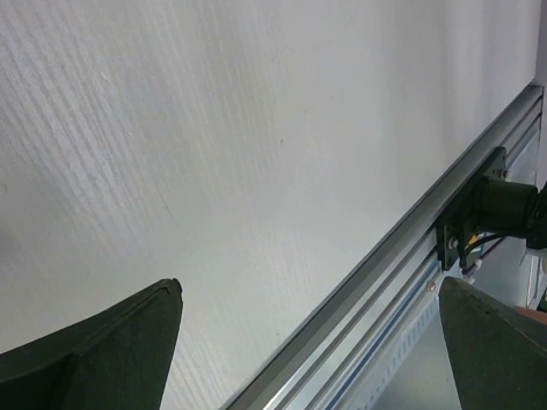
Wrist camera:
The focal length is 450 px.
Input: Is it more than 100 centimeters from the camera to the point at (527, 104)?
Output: No
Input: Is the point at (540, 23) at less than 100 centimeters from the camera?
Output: Yes
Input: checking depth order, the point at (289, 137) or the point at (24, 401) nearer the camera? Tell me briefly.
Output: The closer one is the point at (24, 401).
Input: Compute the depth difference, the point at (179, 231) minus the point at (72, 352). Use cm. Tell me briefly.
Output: Depth difference is 12.8 centimeters.
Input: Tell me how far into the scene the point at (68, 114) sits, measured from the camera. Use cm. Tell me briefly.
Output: It's about 17.1 centimeters away.
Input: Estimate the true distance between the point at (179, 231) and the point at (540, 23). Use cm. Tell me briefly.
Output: Best guess: 68.2 centimeters.
